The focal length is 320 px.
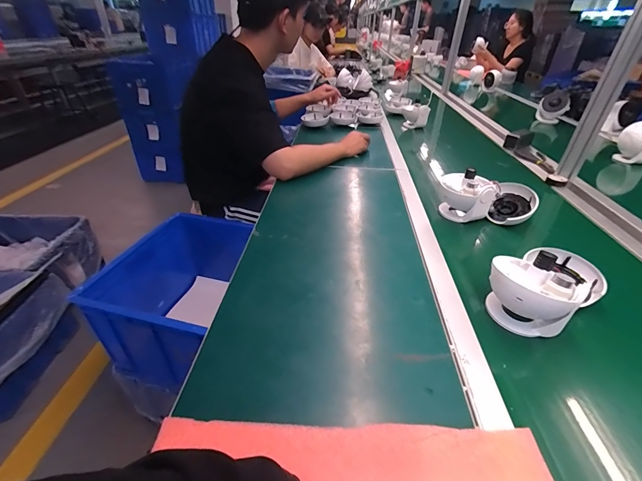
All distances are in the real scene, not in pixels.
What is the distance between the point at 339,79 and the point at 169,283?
1534 mm

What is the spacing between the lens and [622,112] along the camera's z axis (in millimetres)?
1314

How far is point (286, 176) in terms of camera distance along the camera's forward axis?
36.18 inches

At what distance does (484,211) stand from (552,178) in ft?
1.343

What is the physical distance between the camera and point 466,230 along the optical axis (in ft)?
2.459

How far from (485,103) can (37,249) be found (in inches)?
110.67

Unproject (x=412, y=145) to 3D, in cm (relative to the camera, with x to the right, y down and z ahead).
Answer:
(41.2, -43.0, 141.7)

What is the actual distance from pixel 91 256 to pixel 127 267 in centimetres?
87.0

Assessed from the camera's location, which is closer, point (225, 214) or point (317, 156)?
point (317, 156)

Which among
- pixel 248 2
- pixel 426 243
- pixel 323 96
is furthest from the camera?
pixel 323 96

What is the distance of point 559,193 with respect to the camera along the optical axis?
923 mm

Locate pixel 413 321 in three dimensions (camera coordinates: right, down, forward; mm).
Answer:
(143, 126, 488)

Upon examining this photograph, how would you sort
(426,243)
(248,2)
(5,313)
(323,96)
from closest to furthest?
(426,243) → (248,2) → (5,313) → (323,96)

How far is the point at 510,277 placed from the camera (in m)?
0.455

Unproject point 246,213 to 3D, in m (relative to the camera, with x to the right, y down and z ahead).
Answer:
(-0.263, -0.096, 1.125)

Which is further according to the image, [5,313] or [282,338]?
[5,313]

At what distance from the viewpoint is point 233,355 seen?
0.421 meters

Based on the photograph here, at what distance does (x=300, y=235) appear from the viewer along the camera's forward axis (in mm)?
675

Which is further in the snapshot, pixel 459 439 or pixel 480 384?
pixel 480 384

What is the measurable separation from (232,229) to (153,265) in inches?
10.47

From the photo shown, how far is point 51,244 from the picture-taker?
4.787 feet

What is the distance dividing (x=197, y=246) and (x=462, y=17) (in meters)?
2.041

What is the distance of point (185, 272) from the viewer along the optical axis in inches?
43.48
